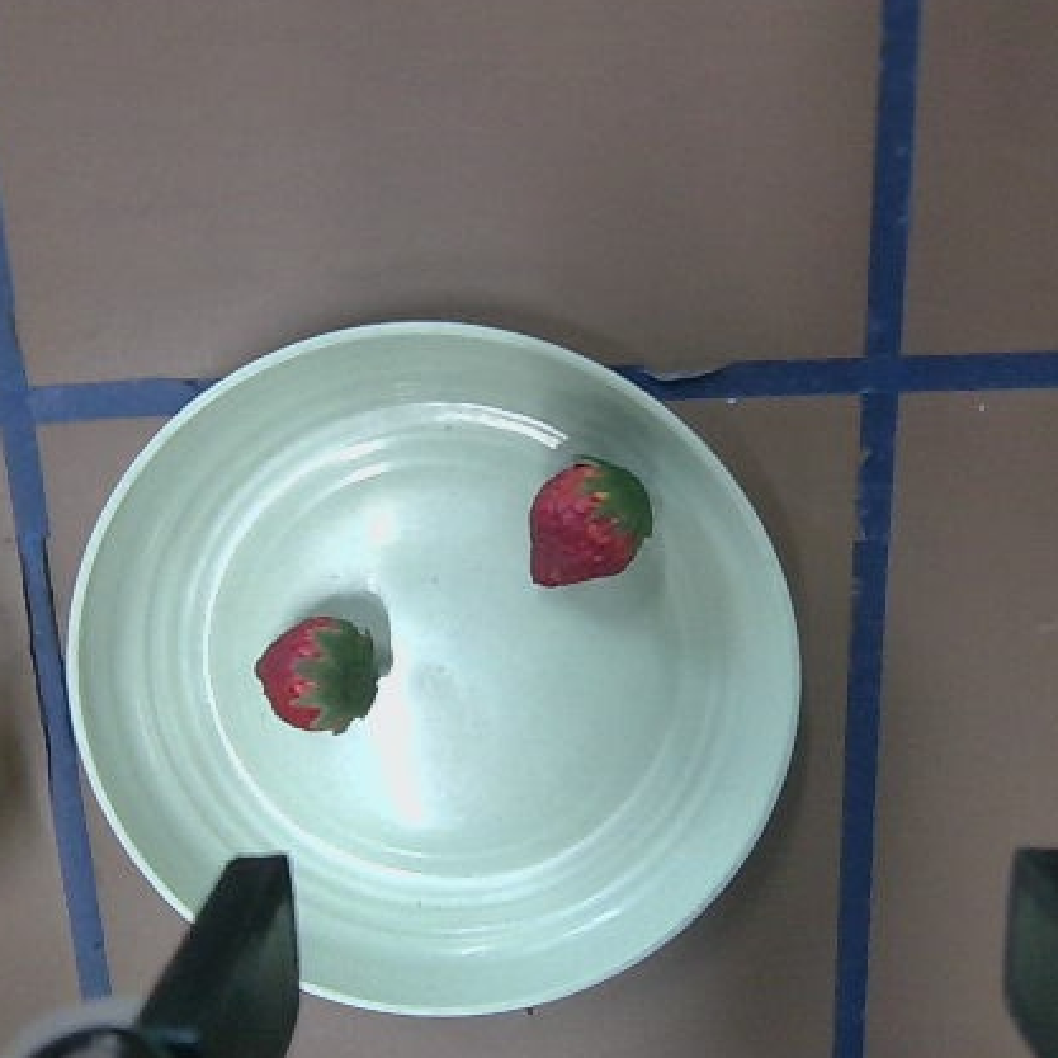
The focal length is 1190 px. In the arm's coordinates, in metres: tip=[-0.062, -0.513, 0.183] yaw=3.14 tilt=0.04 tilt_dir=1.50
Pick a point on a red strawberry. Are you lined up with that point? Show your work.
Red strawberry: at (589, 511)
Going straight down, the gripper lands at: (620, 577)
Gap right in the image: about -0.008 m
Gap up in the image: about 0.023 m
Image right, in the arm's axes = (cos(yaw), sin(yaw)) = (cos(3.14), sin(3.14)) = (-1.000, 0.002)
Image up, in the arm's axes = (-sin(yaw), cos(yaw)) = (-0.002, -1.000)
Move = gap right * image right + gap up * image up = -0.008 * (-1.000, 0.002) + 0.023 * (-0.002, -1.000) = (0.008, -0.023) m
Goal = tip + move = (-0.062, -0.513) + (0.008, -0.023) = (-0.054, -0.536) m
Length of the move = sqrt(0.008^2 + (-0.023)^2) = 0.024 m
Lined up (within 0.02 m)? 0.024 >= 0.02, so no
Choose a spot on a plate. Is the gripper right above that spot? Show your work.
Plate: at (556, 782)
Going straight down, the gripper lands at: (620, 577)
Gap right in the image: about -0.019 m
Gap up in the image: about -0.062 m
Image right, in the arm's axes = (cos(yaw), sin(yaw)) = (cos(3.14), sin(3.14)) = (-1.000, 0.002)
Image up, in the arm's axes = (-sin(yaw), cos(yaw)) = (-0.002, -1.000)
Move = gap right * image right + gap up * image up = -0.019 * (-1.000, 0.002) + (-0.062) * (-0.002, -1.000) = (0.019, 0.062) m
Goal = tip + move = (-0.062, -0.513) + (0.019, 0.062) = (-0.043, -0.451) m
Length of the move = sqrt(0.019^2 + 0.062^2) = 0.065 m
Lined up (within 0.02 m)? 0.065 >= 0.02, so no
